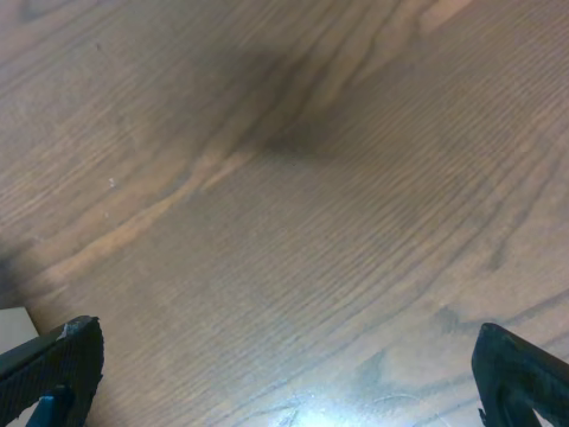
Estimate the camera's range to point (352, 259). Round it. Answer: roughly 30 cm
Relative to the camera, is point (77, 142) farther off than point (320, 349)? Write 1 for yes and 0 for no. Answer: 1
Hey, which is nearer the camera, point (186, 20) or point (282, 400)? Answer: point (282, 400)
